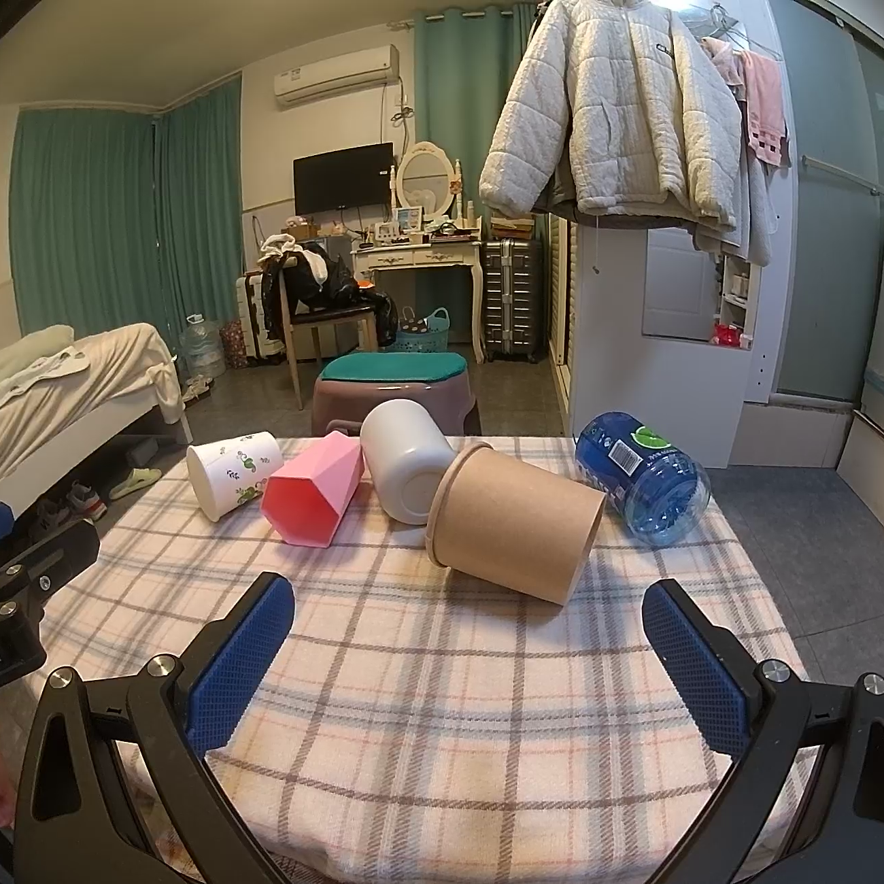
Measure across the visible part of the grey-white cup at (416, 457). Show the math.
Physical size ≈ 6.3 cm
Opposite edges: (371, 475), (449, 446)
Size in the image = √((449 − 371)² + (475 − 446)²) = 83 px
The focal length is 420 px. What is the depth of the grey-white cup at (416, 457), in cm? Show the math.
Depth = focal length × physical size / size in the image = 420 × 6.3 / 83 = 31.9 cm
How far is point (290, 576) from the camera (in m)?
0.277
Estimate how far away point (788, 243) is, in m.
0.922
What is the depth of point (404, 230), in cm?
230.5
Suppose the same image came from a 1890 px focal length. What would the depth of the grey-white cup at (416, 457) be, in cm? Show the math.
Depth = focal length × physical size / size in the image = 1890 × 6.3 / 83 = 143.5 cm
